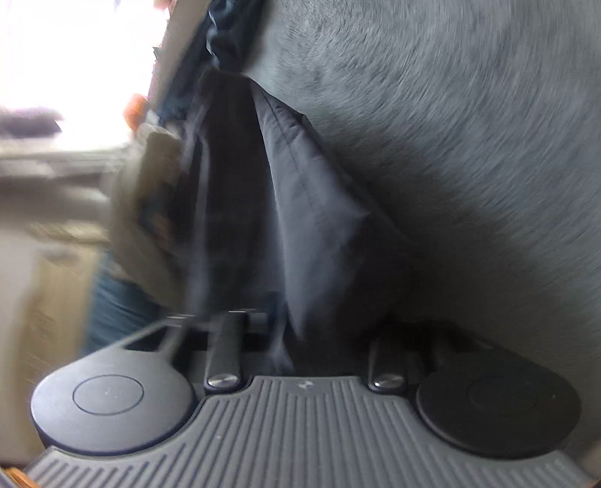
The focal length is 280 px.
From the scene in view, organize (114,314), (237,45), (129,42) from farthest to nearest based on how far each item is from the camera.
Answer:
(129,42)
(114,314)
(237,45)

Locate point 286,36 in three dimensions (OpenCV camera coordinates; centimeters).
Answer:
(-2.2, -22.4, 25.3)

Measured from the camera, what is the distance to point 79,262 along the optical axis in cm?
118.8

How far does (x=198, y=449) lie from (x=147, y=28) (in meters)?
2.34

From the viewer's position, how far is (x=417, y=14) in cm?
12.7

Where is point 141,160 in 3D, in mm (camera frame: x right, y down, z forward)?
(-283, -136, 409)

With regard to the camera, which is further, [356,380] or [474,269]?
[474,269]

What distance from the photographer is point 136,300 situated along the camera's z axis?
720 millimetres

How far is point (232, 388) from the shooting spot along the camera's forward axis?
61 mm

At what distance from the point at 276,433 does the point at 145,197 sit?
1.676 ft

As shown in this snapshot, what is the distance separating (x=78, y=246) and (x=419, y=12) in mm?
1789

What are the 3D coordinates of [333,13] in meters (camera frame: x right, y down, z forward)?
(0.024, -0.202, 0.191)

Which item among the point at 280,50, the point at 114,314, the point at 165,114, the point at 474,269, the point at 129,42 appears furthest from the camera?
the point at 129,42

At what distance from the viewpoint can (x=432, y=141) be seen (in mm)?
131

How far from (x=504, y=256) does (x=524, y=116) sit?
0.07 m

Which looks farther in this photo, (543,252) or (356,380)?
(543,252)

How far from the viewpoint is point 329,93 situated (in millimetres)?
187

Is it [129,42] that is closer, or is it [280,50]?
[280,50]

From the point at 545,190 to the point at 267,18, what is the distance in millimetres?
386

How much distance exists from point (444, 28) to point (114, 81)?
2354 millimetres

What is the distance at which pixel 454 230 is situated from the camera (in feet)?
0.40

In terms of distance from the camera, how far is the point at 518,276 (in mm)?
97

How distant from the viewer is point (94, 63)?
135.0cm
